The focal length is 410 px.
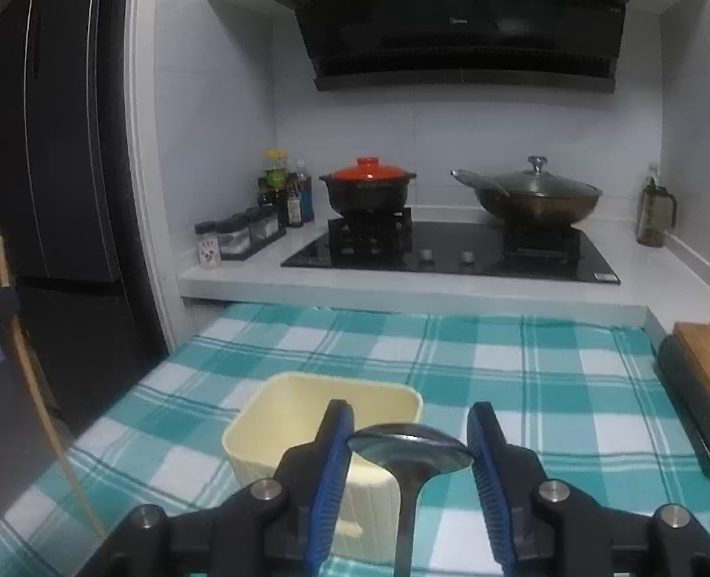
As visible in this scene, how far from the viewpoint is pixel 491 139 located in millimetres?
1120

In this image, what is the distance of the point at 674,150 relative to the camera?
844 millimetres

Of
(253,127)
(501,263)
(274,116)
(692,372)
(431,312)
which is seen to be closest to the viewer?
(692,372)

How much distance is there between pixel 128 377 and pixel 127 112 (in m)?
0.73

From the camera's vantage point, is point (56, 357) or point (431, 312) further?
point (56, 357)

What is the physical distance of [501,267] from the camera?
2.705 feet

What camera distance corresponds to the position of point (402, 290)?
0.77m

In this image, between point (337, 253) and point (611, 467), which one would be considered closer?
point (611, 467)

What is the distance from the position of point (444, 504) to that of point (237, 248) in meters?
0.81

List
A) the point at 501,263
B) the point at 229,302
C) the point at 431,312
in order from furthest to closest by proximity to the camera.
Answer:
the point at 229,302 → the point at 501,263 → the point at 431,312

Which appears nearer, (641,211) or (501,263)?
(501,263)

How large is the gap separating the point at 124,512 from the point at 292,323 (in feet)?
1.57

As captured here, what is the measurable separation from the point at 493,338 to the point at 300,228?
775 millimetres

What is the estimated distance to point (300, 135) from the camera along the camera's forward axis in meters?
1.30

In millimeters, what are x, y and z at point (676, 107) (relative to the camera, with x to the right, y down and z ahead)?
(857, -518, 794)

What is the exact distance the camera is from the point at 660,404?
450mm

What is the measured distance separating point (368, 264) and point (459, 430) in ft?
1.61

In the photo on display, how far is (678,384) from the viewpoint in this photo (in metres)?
0.44

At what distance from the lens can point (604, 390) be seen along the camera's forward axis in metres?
0.50

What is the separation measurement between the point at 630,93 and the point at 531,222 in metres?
0.61

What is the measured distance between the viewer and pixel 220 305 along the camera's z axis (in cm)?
93.6

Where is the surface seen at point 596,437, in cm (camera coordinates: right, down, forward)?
(29.4, 18.5, 42.3)

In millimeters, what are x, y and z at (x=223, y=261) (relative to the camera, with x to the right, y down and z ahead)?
(-334, -69, 1011)
